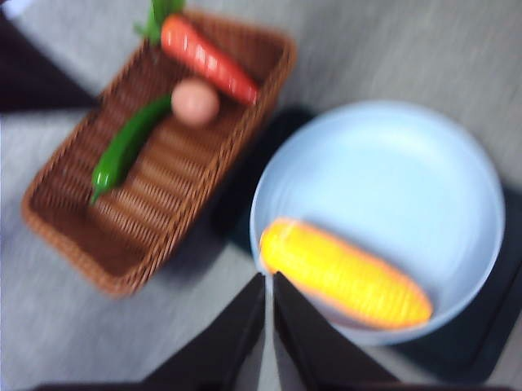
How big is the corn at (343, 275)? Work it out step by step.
Real span ≈ 13.8 cm
Endpoints: (264, 233), (427, 320)
Span in pixels = √((427 - 264)² + (320 - 233)²) = 185 px
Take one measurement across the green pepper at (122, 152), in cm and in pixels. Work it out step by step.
Real span ≈ 14.0 cm
Endpoints: (90, 201), (158, 98)
Span in pixels = √((158 - 90)² + (201 - 98)²) = 123 px
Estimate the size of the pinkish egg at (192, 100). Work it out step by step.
Real span ≈ 5.2 cm
Endpoints: (177, 85), (212, 119)
Span in pixels = √((212 - 177)² + (119 - 85)²) = 49 px
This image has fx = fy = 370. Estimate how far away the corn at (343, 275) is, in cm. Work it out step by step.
Distance = focal length × real span / span in pixels = 370 × 13.8 / 185 = 27.6 cm
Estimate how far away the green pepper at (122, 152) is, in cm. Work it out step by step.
Distance = focal length × real span / span in pixels = 370 × 14.0 / 123 = 42.1 cm
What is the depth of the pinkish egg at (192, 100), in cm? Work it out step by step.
Distance = focal length × real span / span in pixels = 370 × 5.2 / 49 = 39.3 cm
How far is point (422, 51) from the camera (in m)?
0.391
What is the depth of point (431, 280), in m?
0.291
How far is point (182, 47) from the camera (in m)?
0.414
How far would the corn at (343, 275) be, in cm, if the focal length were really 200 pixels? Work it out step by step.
Distance = focal length × real span / span in pixels = 200 × 13.8 / 185 = 14.9 cm
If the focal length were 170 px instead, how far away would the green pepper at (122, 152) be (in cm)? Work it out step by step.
Distance = focal length × real span / span in pixels = 170 × 14.0 / 123 = 19.3 cm
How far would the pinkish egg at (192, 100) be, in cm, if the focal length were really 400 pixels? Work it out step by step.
Distance = focal length × real span / span in pixels = 400 × 5.2 / 49 = 42.4 cm
